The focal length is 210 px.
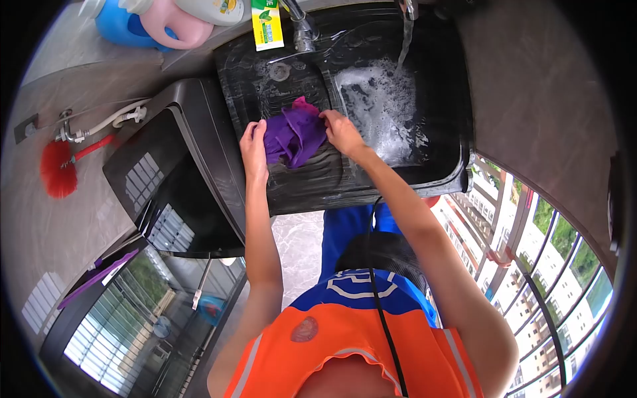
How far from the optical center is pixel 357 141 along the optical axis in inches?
17.26

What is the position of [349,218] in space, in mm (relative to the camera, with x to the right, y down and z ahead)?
(128, 53, 692)

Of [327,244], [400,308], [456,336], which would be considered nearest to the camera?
[456,336]

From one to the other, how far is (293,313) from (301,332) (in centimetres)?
4.1

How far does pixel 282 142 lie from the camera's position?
1.340 ft

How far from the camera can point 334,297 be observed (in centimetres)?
27.7

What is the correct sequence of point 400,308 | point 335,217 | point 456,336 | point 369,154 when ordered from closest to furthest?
point 456,336 < point 400,308 < point 369,154 < point 335,217

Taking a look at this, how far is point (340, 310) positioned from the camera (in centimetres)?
24.6

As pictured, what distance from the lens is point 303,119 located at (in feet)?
1.467

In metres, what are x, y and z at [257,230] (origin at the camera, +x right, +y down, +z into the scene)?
(-0.107, 0.055, 0.393)

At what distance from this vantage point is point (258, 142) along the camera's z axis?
364 mm

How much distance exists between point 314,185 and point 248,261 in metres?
0.288

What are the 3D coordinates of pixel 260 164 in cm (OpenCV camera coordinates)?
(-9.8, -7.3, 37.9)

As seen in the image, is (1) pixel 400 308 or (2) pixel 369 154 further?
(2) pixel 369 154

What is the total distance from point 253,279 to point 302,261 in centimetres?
146.6

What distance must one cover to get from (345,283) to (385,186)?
20.5 cm

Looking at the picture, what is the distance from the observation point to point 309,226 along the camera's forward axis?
159.1 centimetres

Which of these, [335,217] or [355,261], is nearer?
[355,261]

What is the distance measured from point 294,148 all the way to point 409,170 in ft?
1.380

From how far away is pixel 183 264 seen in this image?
2295 millimetres

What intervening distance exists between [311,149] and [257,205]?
0.236 meters

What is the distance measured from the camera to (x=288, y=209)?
622mm

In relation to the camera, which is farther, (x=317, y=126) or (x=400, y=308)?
(x=317, y=126)
